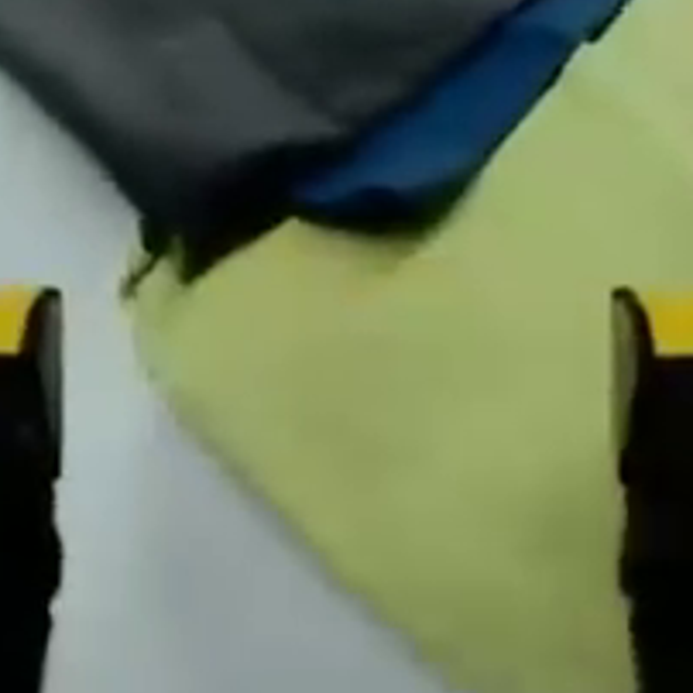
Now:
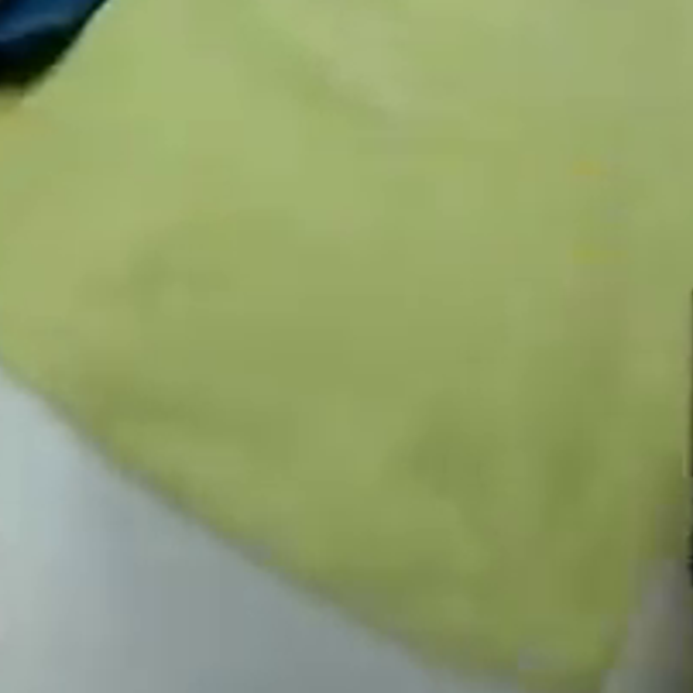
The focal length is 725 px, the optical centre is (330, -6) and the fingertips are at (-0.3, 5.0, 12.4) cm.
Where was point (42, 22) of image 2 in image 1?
[438, 165]
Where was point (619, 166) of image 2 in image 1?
out of view
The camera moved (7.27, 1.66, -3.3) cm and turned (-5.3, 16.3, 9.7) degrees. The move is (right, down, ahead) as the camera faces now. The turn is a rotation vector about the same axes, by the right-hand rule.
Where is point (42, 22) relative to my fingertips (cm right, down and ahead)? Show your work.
In image 1: (438, 165)
Lens distortion: too large to triangulate
Depth by eye: about 21.8 cm
Right of the camera: about -9.1 cm
Down from the camera: about 0.9 cm
Offset = (right, down, depth) - fingertips = (-9.1, 0.9, 21.8) - (-0.3, 5.0, 12.4) = (-8.8, -4.1, 9.4) cm
If I closed now, would that point be between the fingertips? no
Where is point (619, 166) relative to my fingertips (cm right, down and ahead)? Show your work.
In image 1: out of view, so can't triangulate
Depth by eye: about 18.1 cm
Right of the camera: about 7.8 cm
Down from the camera: about 4.6 cm
Offset = (right, down, depth) - fingertips = (7.8, 4.6, 18.1) - (-0.3, 5.0, 12.4) = (8.1, -0.4, 5.7) cm
If I closed now, would that point be between the fingertips? no
